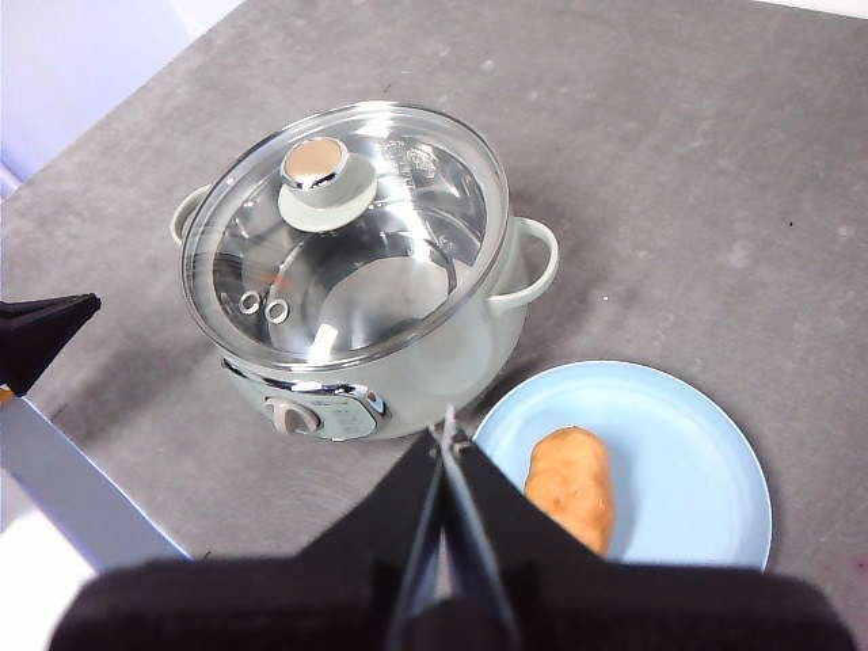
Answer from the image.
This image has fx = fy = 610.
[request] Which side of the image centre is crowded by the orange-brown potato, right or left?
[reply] right
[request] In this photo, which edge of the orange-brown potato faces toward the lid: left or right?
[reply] left
